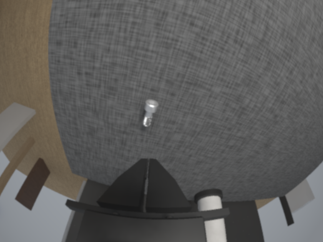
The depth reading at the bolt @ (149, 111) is 0.189 metres.
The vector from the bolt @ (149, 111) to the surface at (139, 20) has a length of 0.120 metres.
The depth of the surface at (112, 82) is 0.184 metres.
